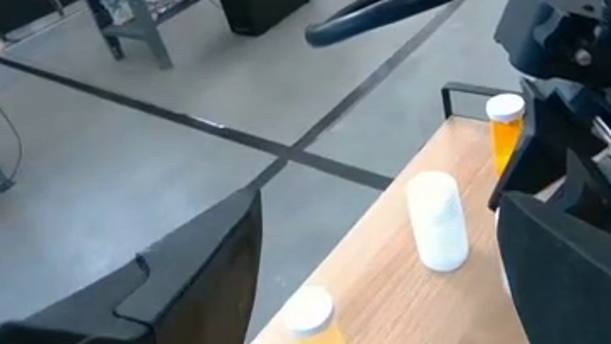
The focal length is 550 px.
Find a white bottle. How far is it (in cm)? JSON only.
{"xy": [436, 218], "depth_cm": 33.9}
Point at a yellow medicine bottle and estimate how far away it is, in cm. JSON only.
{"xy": [310, 306], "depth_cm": 28.4}
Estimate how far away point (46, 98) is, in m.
3.455
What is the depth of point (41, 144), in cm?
292.5
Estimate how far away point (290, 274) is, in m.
1.739
